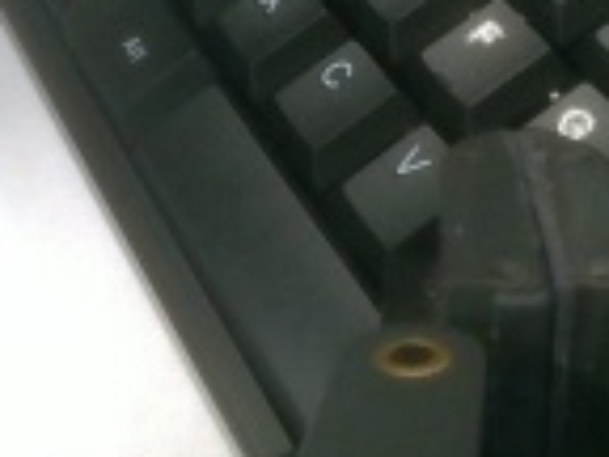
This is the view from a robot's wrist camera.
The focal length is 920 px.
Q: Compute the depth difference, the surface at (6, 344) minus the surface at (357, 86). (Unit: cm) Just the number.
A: 2.6
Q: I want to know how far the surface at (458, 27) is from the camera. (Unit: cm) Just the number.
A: 12.3
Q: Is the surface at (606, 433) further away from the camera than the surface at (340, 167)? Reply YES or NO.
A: NO
